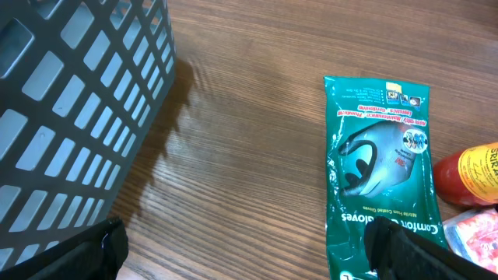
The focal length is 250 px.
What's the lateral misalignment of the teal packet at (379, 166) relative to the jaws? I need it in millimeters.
Right 154 millimeters

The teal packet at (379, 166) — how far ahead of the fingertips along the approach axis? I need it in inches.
~7 inches

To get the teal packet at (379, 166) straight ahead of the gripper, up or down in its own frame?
Down

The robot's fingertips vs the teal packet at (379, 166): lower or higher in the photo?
Lower

